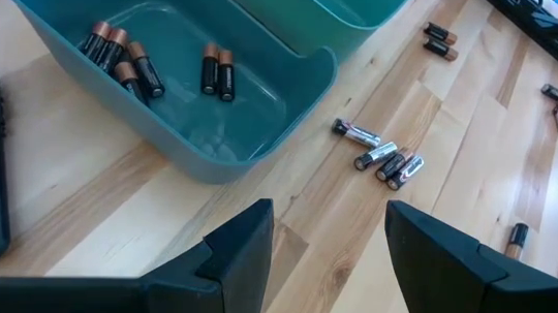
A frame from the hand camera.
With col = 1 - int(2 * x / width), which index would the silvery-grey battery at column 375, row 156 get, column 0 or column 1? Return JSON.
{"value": "column 0"}

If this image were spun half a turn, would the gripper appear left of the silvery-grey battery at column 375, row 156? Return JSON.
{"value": "no"}

